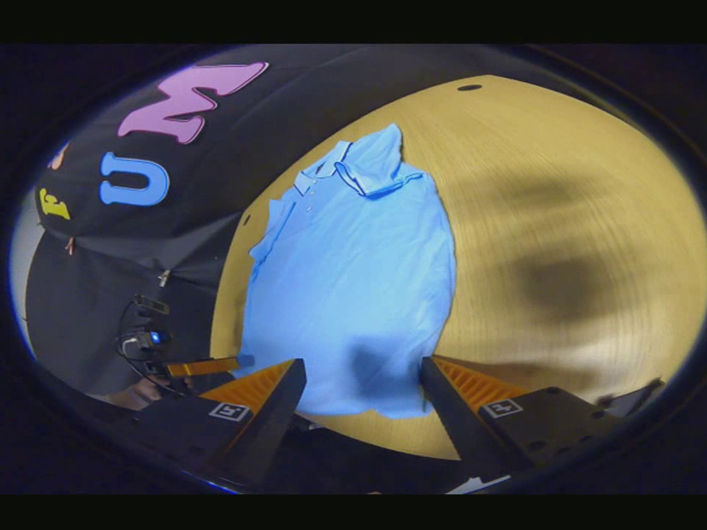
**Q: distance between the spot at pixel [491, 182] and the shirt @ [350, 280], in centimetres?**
approx 19.2 centimetres

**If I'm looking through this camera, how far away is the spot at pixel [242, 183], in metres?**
The camera is 0.724 metres from the spot at pixel [242, 183].

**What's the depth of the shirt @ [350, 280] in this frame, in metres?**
Somewhere near 0.268 metres.

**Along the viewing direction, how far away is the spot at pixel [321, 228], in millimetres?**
Roughly 357 millimetres from the viewpoint.

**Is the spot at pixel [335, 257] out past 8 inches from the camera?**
yes

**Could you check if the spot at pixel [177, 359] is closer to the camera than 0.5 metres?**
no

